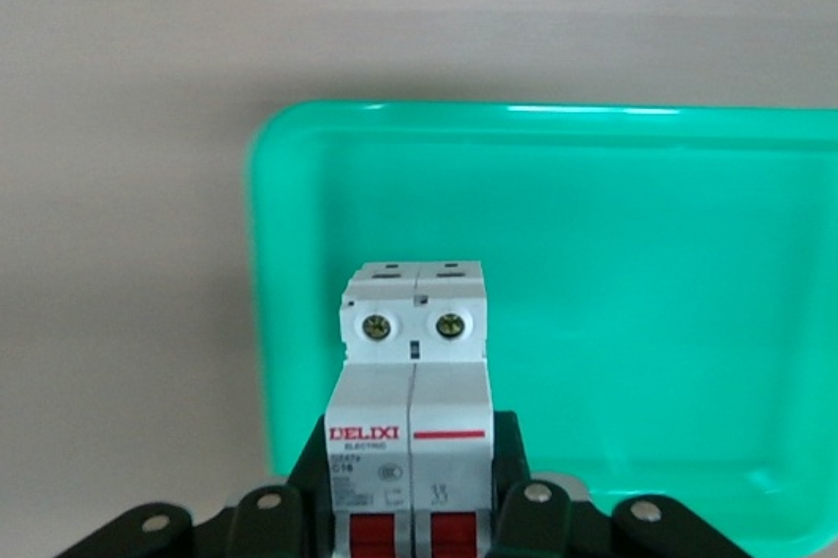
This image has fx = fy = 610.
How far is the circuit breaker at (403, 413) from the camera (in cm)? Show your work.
True size ≈ 3.6 cm
Endpoints: (326, 415), (492, 411)
Size in pixels = √((492 − 326)² + (415 − 411)²) = 166 px
Distance from the camera = focal length × true size / size in pixels = 610 × 3.6 / 166 = 13.2 cm
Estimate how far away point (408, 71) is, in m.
0.311
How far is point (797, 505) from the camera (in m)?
0.360
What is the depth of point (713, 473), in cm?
37.3
